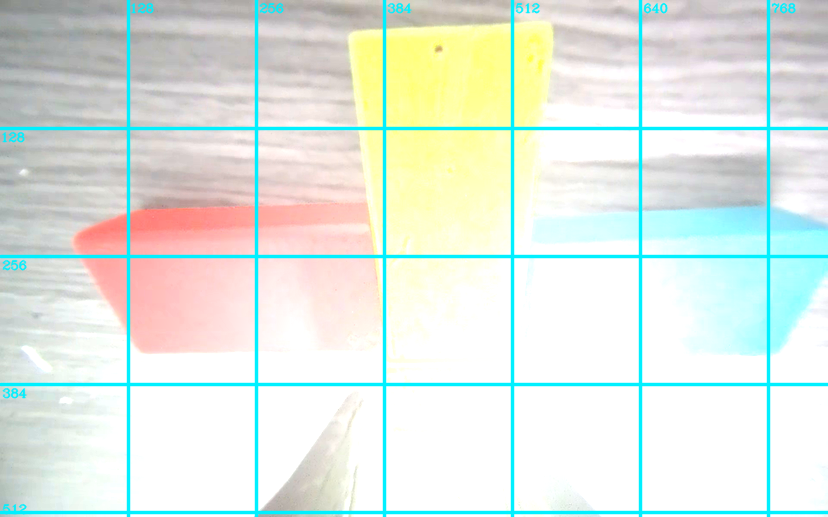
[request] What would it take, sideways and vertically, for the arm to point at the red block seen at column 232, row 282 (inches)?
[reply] 1.6 inches left, then 2.2 inches up.
